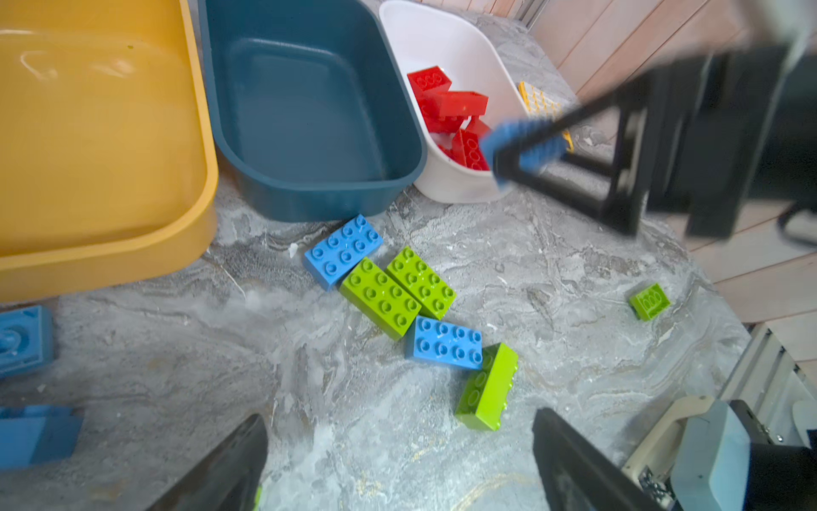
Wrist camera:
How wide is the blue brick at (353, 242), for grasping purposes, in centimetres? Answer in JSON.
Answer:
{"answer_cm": 3.1}
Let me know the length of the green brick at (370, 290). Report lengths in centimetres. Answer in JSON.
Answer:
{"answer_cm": 6.2}
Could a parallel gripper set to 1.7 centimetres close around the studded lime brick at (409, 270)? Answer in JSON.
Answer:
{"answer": false}
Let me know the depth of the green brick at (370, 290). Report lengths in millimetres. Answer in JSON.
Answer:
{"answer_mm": 233}
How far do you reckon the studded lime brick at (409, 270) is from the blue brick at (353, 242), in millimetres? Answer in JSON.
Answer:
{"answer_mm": 55}
